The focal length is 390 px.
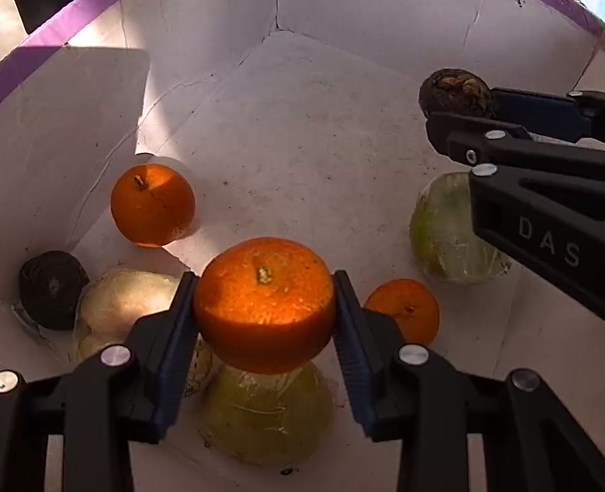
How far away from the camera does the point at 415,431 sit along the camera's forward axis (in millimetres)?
63

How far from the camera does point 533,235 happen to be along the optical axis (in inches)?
2.89

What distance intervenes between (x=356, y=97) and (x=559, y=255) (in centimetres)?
22.0

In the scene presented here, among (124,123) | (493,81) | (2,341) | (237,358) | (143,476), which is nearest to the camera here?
(237,358)

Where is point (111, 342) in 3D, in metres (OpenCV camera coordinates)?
(-0.078, 0.043, 0.145)

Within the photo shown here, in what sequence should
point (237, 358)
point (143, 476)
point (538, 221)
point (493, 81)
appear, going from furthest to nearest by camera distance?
1. point (493, 81)
2. point (143, 476)
3. point (237, 358)
4. point (538, 221)

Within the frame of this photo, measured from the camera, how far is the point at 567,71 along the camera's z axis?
0.198m

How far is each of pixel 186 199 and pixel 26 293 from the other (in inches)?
3.84

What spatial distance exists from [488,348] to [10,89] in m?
0.261

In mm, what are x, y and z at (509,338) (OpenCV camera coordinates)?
(118, 56, 195)

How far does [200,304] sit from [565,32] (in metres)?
0.264

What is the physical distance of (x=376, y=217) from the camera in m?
0.220

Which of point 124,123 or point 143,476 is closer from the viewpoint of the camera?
point 143,476

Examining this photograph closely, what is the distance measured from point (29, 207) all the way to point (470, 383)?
0.619 ft

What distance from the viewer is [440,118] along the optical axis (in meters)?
0.144

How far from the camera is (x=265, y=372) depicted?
10.4cm

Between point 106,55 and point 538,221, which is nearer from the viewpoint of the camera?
point 538,221

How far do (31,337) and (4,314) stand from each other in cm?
2.0

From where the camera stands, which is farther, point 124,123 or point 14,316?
point 124,123

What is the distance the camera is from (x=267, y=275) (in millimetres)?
101

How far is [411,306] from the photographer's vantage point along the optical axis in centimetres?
16.6

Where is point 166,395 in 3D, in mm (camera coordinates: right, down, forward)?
(-28, 33, 75)

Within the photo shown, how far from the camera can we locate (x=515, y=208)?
76mm
